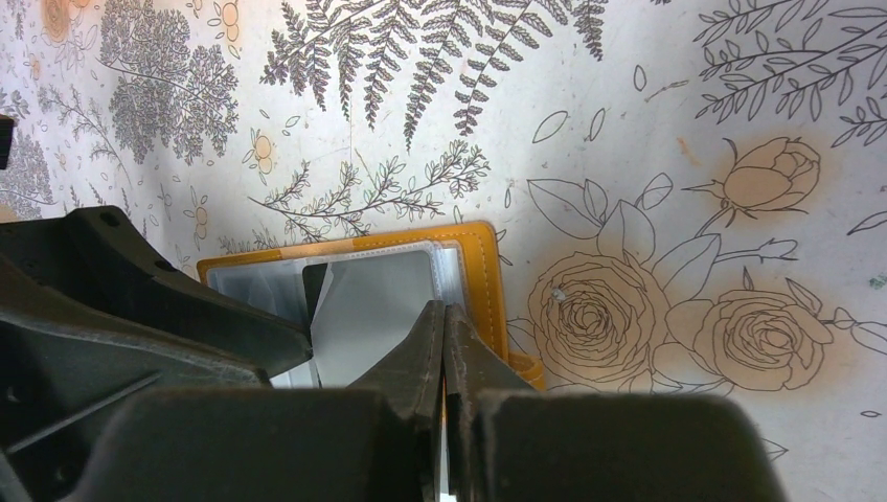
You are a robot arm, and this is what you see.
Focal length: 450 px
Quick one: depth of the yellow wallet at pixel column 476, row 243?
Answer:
It's 146 millimetres away.
